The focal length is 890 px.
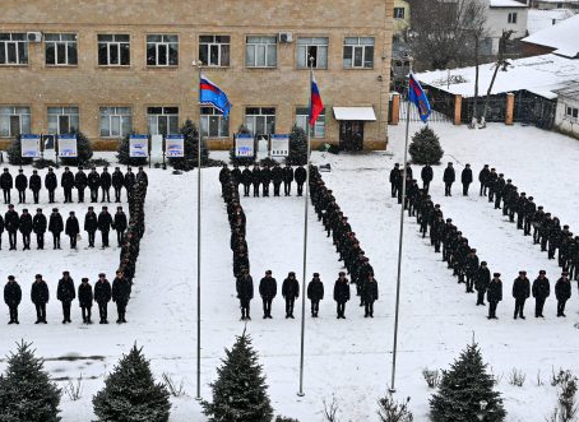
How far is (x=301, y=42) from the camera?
105 ft

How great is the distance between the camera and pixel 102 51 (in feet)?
103

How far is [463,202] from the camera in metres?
26.5

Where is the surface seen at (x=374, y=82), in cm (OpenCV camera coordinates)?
(312, -474, 3278)

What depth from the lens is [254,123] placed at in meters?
32.7

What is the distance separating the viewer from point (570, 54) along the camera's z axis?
43.5m

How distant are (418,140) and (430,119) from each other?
8.72 m

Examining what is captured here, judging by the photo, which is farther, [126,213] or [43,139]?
[43,139]

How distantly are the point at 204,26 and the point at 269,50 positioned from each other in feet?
8.22

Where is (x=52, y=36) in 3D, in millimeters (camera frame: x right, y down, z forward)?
(-8282, -6115, 30920)

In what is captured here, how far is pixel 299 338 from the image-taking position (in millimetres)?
16790

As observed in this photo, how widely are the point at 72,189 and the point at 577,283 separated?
46.3ft

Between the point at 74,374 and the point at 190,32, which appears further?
the point at 190,32

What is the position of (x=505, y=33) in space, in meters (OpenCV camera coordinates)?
(10.26, -8.42, 42.41)

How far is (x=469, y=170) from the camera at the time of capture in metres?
26.4

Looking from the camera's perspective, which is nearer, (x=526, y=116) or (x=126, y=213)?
(x=126, y=213)

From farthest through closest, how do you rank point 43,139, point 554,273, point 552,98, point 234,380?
point 552,98 > point 43,139 > point 554,273 > point 234,380

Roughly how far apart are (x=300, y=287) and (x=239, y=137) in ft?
39.8

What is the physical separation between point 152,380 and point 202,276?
6681mm

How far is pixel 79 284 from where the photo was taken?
1822cm

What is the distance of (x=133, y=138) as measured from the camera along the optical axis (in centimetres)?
2949

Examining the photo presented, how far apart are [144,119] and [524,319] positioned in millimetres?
17905

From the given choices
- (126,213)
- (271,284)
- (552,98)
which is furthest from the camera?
(552,98)
